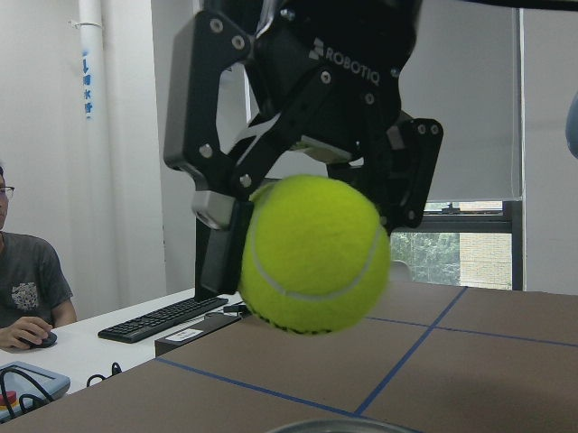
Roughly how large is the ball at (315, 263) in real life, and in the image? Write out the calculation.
Physical size ~ 8.3 cm
Edge pixels: (303, 333), (331, 179)
Apparent size = sqrt((331 - 303)**2 + (333 - 179)**2) = 157 px
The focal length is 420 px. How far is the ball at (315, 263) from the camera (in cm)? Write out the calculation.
Distance = focal length * physical size / apparent size = 420 * 8.3 / 157 = 22.2 cm
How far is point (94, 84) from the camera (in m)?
2.363
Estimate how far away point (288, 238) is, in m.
0.212
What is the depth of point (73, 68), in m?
2.485
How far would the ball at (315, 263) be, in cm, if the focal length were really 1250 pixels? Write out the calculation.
Distance = focal length * physical size / apparent size = 1250 * 8.3 / 157 = 66.1 cm
